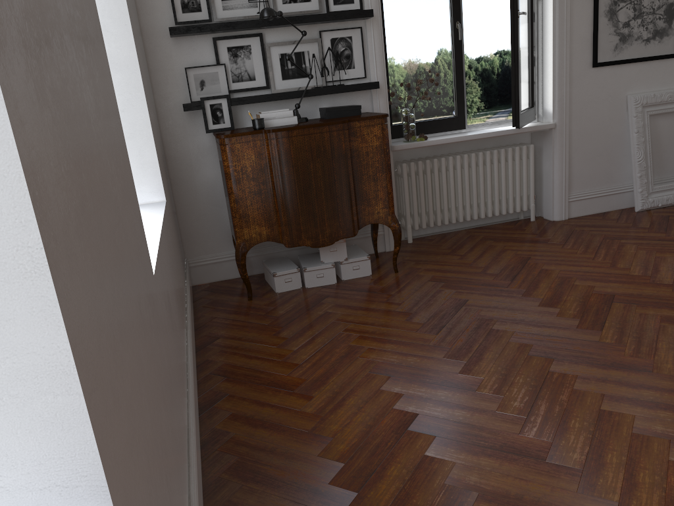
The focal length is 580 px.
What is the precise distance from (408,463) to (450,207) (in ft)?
11.2

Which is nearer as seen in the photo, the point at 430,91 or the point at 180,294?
the point at 180,294

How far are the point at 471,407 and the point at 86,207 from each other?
79.8 inches

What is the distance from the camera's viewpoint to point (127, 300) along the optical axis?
1.36 metres

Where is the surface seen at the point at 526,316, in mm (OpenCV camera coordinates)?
(1140, 305, 3504)

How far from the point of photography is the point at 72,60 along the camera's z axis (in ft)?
3.97

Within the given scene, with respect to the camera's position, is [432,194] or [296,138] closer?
[296,138]

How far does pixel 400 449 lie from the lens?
7.87ft

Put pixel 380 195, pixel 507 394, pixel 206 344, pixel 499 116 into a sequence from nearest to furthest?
1. pixel 507 394
2. pixel 206 344
3. pixel 380 195
4. pixel 499 116

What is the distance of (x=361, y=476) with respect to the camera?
2.26 m

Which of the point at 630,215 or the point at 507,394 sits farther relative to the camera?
the point at 630,215

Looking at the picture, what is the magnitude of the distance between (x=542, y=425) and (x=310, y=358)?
4.33 ft

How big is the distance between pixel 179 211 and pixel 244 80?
1136 mm

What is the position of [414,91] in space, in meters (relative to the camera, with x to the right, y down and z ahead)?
(0.68, -1.53, 5.12)

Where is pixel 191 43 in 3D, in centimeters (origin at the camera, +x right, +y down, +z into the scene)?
(-108, -164, 432)

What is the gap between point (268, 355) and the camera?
338 cm

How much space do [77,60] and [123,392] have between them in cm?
73

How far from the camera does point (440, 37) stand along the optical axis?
199 inches

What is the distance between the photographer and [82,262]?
3.17 feet

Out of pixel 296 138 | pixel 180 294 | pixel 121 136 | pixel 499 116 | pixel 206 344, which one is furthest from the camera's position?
pixel 499 116

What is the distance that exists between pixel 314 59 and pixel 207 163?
3.78ft

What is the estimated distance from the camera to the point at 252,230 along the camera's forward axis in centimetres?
416

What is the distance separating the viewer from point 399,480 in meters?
2.21
